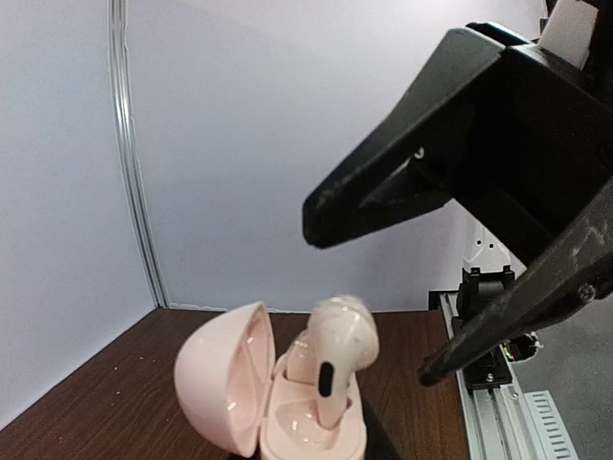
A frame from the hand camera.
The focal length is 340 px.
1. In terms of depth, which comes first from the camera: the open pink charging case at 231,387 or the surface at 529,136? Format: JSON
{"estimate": "open pink charging case at 231,387"}
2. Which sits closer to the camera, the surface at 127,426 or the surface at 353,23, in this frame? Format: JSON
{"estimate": "surface at 127,426"}
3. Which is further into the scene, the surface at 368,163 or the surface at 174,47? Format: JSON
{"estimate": "surface at 174,47"}
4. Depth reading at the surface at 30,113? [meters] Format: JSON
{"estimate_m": 0.50}
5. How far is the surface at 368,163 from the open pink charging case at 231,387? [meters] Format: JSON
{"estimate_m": 0.06}
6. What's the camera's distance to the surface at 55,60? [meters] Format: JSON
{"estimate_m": 0.55}
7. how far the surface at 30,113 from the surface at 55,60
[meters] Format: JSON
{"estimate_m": 0.15}
